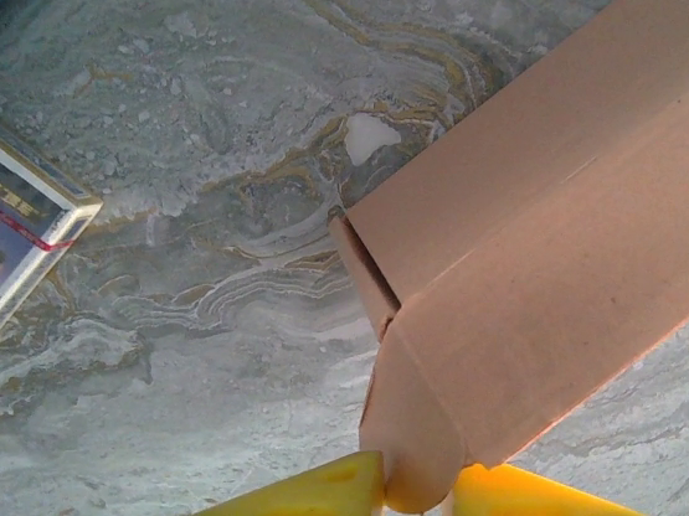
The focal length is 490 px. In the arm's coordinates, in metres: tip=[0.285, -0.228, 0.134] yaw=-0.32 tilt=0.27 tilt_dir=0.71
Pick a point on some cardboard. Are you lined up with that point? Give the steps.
Cardboard: at (616, 187)
Spot straight below the gripper: (410, 476)
Offset right in the picture ≈ 0.041 m
Offset up in the picture ≈ 0.054 m
Picture right, in the arm's axes = (cos(yaw), sin(yaw)) = (cos(-0.32), sin(-0.32)) = (0.949, -0.315)
Picture up, in the arm's axes = (-sin(yaw), cos(yaw)) = (0.315, 0.949)
Move = offset right × picture right + offset up × picture up = 0.041 × (0.949, -0.315) + 0.054 × (0.315, 0.949) = (0.056, 0.038) m
Goal = tip + move = (0.285, -0.228) + (0.056, 0.038) = (0.341, -0.190) m
Distance to move = √(0.056² + 0.038²) = 0.068 m
Lined up (within 0.02 m)? 0.068 ≥ 0.02, so no
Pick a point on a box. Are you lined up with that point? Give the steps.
Box: at (45, 209)
Spot straight below the gripper: (410, 476)
Offset right in the picture ≈ -0.111 m
Offset up in the picture ≈ 0.049 m
Picture right, in the arm's axes = (cos(yaw), sin(yaw)) = (cos(-0.32), sin(-0.32)) = (0.949, -0.315)
Picture up, in the arm's axes = (-sin(yaw), cos(yaw)) = (0.315, 0.949)
Move = offset right × picture right + offset up × picture up = -0.111 × (0.949, -0.315) + 0.049 × (0.315, 0.949) = (-0.090, 0.081) m
Goal = tip + move = (0.285, -0.228) + (-0.090, 0.081) = (0.195, -0.147) m
Distance to move = √((-0.090)² + 0.081²) = 0.121 m
Lined up (within 0.02 m)? 0.121 ≥ 0.02, so no
